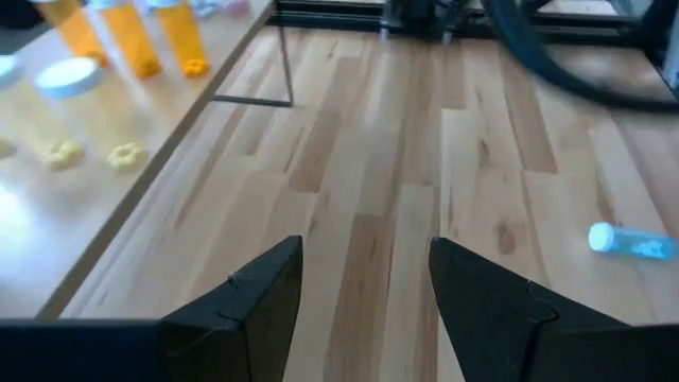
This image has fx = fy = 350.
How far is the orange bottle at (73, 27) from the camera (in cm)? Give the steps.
Physical span ≈ 2.3 cm
Endpoints: (63, 37), (86, 18)
Apparent span = sqrt((86 - 63)^2 + (37 - 18)^2) = 30 px
Depth = focal length * physical span / apparent span = 350 * 2.3 / 30 = 26.8 cm
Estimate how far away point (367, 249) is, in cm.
33.3
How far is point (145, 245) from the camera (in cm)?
34.2
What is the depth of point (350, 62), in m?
0.546
